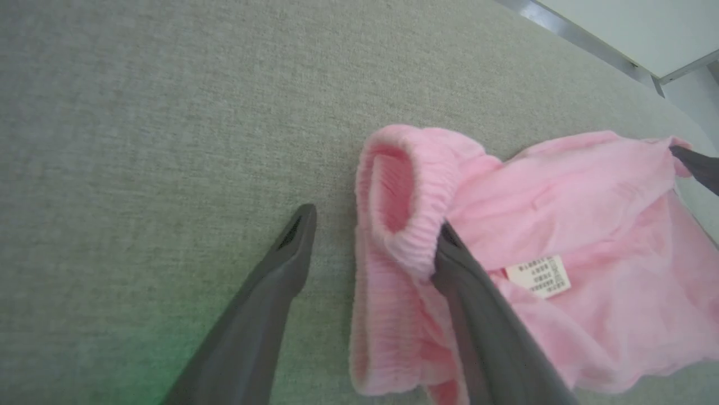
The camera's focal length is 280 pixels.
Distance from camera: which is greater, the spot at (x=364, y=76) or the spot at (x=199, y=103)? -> spot at (x=364, y=76)
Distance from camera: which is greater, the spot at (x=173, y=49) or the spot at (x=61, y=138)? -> spot at (x=173, y=49)
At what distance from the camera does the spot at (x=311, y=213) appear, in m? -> 0.100
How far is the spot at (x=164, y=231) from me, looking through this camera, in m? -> 0.089
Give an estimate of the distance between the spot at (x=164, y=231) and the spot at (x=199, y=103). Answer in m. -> 0.049
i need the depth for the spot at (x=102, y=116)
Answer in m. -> 0.091
